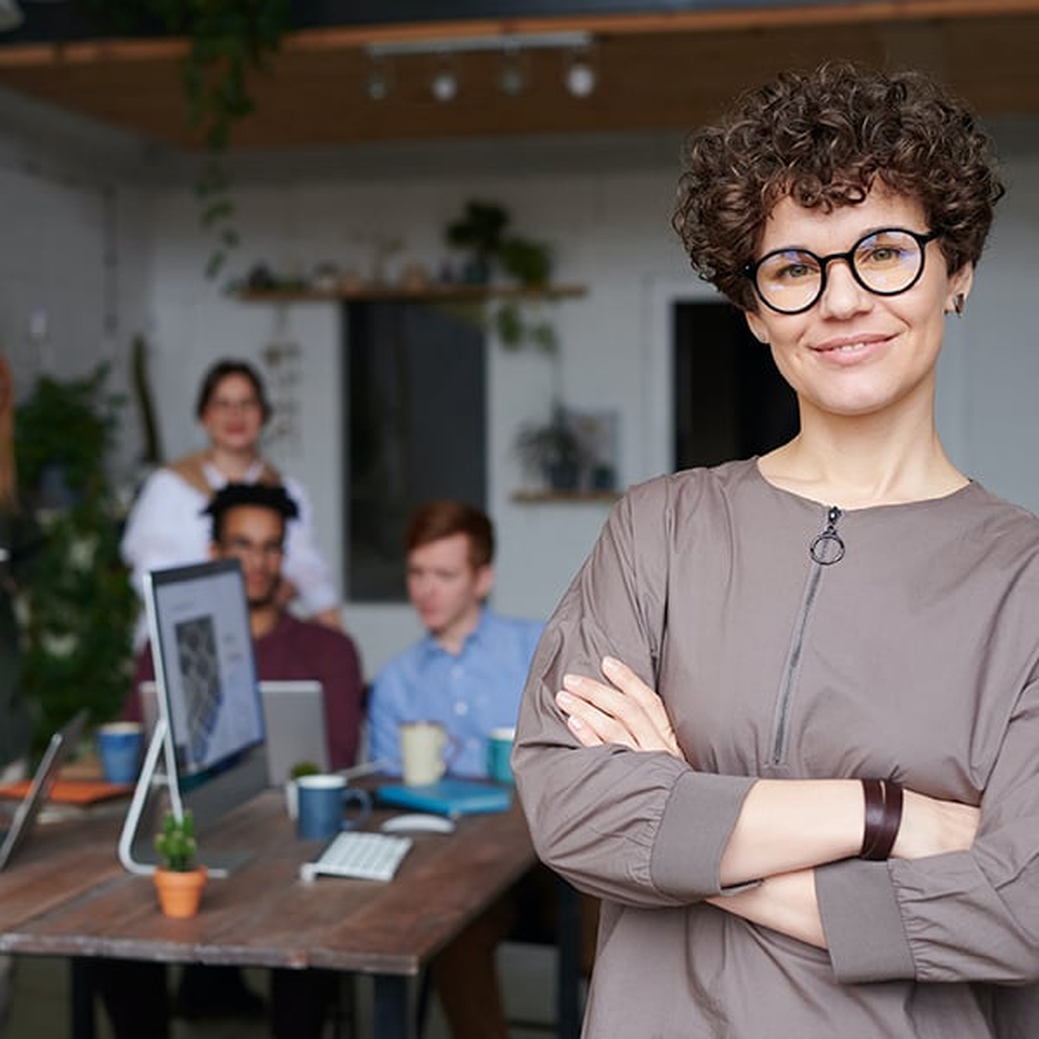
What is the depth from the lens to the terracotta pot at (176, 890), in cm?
225.8
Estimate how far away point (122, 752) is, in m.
3.289
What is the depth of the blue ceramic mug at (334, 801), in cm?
279.1
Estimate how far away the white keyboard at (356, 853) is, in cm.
254.1
